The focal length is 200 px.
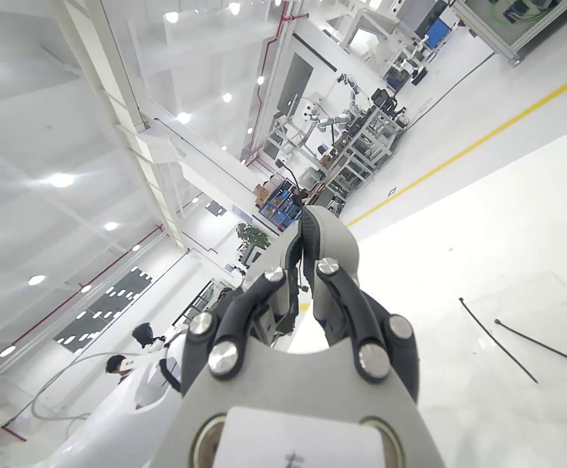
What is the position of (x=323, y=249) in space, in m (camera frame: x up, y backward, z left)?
(-0.017, -0.108, -0.012)

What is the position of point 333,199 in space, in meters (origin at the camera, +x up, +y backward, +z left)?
(0.468, -4.822, -0.795)

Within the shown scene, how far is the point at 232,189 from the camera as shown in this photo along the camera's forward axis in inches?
165.48

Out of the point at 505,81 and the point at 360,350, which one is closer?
the point at 360,350

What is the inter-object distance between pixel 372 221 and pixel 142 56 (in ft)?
14.379

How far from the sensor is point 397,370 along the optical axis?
0.067 m

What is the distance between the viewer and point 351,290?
8.7cm

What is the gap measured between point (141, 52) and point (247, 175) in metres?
2.507

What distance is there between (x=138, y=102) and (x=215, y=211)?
3.971m

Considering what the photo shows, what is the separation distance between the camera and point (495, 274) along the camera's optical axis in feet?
0.896

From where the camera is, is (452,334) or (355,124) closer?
(452,334)

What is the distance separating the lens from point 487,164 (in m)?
1.577

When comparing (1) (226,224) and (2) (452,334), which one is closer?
(2) (452,334)

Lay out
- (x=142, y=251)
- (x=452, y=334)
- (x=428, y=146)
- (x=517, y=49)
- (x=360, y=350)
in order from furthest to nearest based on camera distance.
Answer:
(x=142, y=251)
(x=428, y=146)
(x=517, y=49)
(x=452, y=334)
(x=360, y=350)

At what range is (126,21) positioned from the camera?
2.720 m

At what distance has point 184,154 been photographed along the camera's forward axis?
3817 millimetres

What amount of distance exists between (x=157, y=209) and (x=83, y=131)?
8.595ft

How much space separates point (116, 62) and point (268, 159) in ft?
15.725

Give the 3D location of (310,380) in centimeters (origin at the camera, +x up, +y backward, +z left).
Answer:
(-5.0, -6.1, -0.3)

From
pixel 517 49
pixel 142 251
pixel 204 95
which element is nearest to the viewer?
pixel 517 49

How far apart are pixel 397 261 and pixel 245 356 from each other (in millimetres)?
482

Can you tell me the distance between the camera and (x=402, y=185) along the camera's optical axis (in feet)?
8.799

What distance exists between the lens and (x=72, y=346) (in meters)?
4.878
